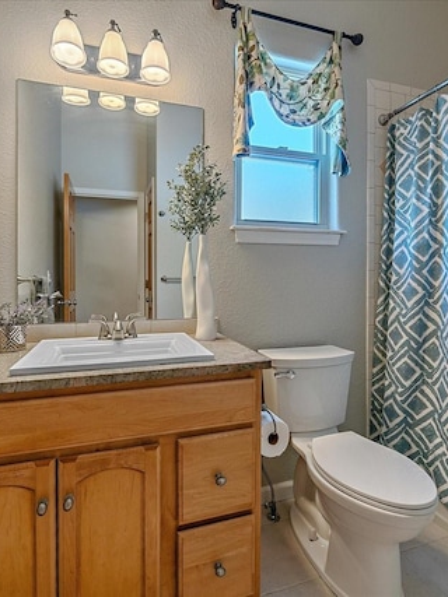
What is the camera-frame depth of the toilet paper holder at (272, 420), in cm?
143.0
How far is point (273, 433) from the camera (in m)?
1.43
